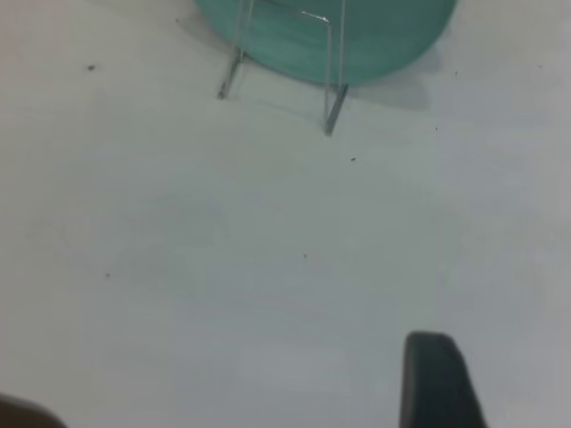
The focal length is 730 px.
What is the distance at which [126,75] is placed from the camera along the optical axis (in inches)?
21.25

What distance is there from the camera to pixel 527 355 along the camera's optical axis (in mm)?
450

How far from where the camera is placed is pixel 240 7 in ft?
1.718

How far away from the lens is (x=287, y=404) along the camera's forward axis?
1.384 feet

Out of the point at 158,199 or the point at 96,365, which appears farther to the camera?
the point at 158,199

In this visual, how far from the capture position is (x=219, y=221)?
48.1cm

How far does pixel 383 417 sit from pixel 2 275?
0.803 feet

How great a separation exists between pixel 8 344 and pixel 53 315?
0.029m

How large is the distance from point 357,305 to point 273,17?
0.720ft

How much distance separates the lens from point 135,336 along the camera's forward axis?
1.430ft

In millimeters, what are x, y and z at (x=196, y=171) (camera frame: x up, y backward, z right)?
(29, -501, -61)

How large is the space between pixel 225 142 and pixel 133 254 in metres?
0.107

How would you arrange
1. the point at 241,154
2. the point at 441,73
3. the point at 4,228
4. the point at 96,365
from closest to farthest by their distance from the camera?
the point at 96,365, the point at 4,228, the point at 241,154, the point at 441,73

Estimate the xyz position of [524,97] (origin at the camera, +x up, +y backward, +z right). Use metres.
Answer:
(0.089, -0.559, 0.182)

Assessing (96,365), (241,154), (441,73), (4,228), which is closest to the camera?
(96,365)

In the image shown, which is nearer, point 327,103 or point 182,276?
point 182,276

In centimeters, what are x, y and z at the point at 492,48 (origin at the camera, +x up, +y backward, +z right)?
(13.2, -58.3, 16.5)

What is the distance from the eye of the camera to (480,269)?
1.569ft

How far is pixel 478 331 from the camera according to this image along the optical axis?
45.5 cm

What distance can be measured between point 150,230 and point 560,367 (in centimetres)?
26.9

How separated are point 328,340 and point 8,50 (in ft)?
1.056

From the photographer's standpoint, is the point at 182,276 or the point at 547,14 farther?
the point at 547,14

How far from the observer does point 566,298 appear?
0.473 metres
